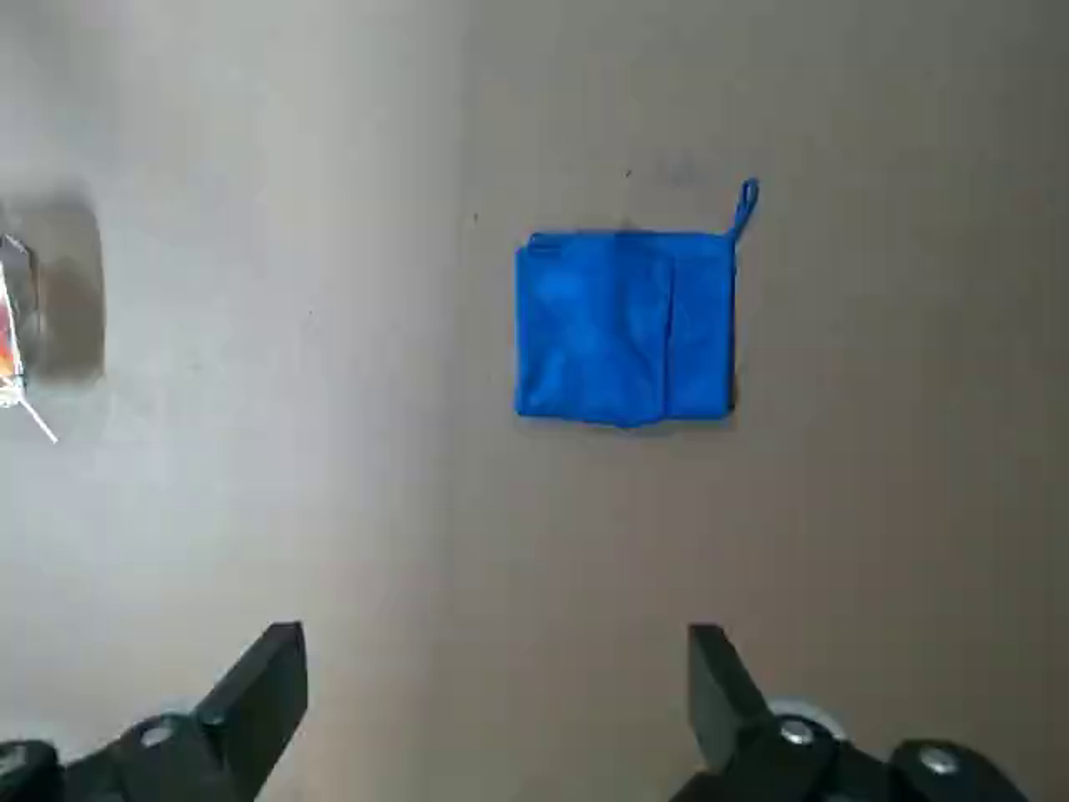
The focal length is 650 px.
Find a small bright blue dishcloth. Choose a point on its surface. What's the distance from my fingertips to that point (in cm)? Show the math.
Where the fingertips would meet: pixel (501, 630), depth ≈ 15.6 cm
Small bright blue dishcloth: pixel (625, 313), depth ≈ 50.3 cm
Forward = object depth - fingertip depth = 50.3 - 15.6 = 34.7 cm
Right of the fingertips ≈ 7.8 cm
Down from the fingertips ≈ -12.5 cm
Distance = √(forward² + right² + down²) = √(34.7² + 7.8² + (-12.5)²) = 37.7 cm
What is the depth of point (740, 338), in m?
0.513
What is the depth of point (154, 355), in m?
0.538
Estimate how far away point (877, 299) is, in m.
0.502
